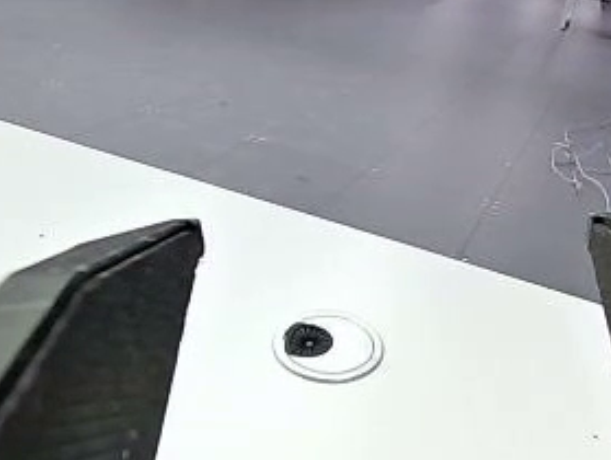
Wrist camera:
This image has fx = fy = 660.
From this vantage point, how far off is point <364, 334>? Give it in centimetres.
37.7 centimetres
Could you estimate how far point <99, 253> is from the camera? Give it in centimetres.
8.1 centimetres
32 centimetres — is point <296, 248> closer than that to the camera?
nope
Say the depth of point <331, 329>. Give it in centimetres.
37.9 centimetres
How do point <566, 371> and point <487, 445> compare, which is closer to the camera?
point <487, 445>
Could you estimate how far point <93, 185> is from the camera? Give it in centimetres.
51.3 centimetres
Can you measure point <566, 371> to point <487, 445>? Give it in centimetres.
8.2 centimetres
